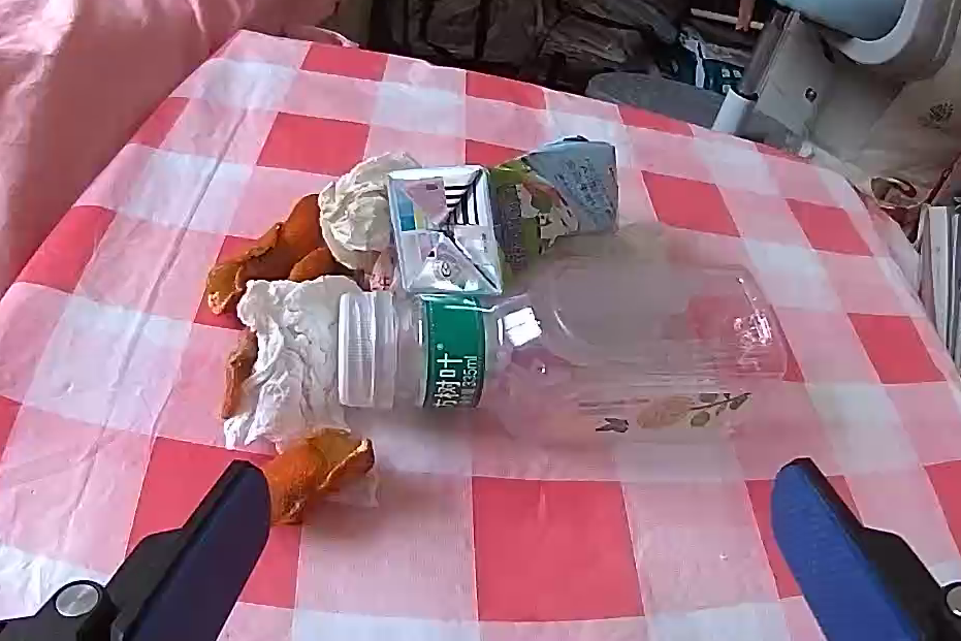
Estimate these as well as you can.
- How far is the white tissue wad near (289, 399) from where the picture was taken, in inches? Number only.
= 7.8
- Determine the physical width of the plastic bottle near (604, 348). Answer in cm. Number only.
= 6.5
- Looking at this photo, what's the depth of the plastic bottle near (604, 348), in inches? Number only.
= 8.2
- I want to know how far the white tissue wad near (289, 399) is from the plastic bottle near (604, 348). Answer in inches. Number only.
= 4.2
